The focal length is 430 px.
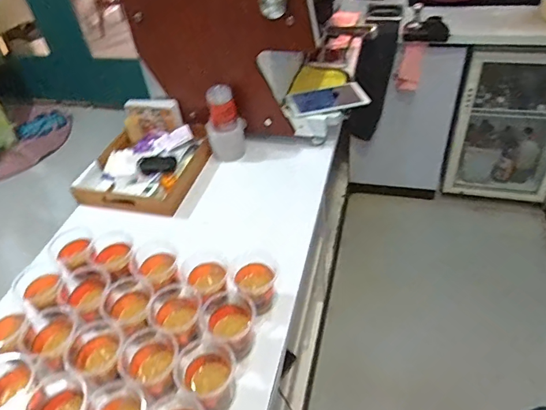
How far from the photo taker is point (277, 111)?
113.5 centimetres

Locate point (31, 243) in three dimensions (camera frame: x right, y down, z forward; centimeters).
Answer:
(-139.5, 22.5, 250.0)

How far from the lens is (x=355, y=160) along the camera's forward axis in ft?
7.175

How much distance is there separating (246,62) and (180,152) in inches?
11.37

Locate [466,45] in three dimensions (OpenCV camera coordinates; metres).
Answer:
(0.745, -0.612, 1.664)

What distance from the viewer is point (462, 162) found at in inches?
82.43

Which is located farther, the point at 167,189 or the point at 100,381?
the point at 167,189

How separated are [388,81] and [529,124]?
647 millimetres

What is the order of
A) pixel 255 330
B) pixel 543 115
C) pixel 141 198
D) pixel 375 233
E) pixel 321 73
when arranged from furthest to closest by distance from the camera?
pixel 375 233 → pixel 543 115 → pixel 321 73 → pixel 141 198 → pixel 255 330

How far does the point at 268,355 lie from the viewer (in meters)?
0.762

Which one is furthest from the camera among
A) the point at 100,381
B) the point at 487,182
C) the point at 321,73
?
the point at 487,182

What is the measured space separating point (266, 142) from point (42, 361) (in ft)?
2.423

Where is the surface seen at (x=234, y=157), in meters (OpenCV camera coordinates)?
(-0.106, -0.128, 1.175)

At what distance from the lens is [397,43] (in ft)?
5.429

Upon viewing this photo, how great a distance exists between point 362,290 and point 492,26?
1506 mm

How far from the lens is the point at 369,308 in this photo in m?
2.523

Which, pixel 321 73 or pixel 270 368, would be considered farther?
pixel 321 73

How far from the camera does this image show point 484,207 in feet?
6.959

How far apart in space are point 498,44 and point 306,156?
1029 mm

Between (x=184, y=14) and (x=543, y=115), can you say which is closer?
(x=184, y=14)

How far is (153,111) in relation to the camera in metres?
1.211

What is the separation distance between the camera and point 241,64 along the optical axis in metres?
1.096

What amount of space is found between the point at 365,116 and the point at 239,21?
108.1 centimetres
